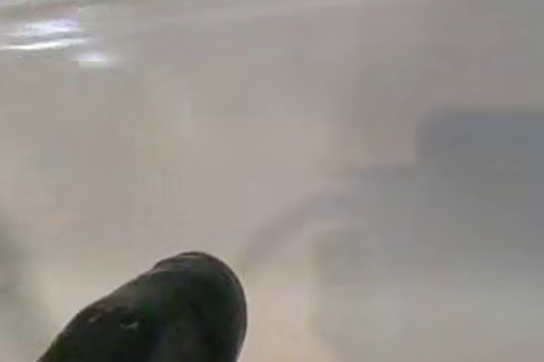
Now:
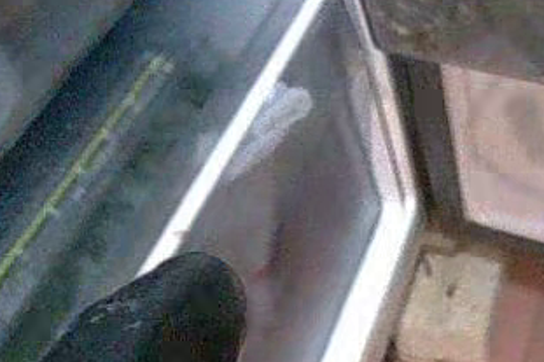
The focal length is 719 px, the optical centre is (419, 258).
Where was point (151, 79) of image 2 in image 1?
out of view
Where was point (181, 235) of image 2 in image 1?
out of view
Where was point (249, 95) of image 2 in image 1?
out of view
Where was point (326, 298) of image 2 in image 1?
out of view
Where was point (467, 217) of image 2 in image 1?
out of view
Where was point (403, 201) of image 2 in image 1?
out of view
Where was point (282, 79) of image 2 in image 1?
out of view
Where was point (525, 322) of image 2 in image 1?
out of view
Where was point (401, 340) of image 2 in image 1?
out of view
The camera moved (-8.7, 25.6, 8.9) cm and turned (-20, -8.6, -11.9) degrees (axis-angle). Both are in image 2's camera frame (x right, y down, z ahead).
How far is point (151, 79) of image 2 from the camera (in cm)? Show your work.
Match in image 1: out of view, so can't triangulate
Depth ≈ 45.4 cm
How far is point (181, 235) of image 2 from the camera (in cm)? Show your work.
Match in image 1: out of view, so can't triangulate
Depth ≈ 37.3 cm
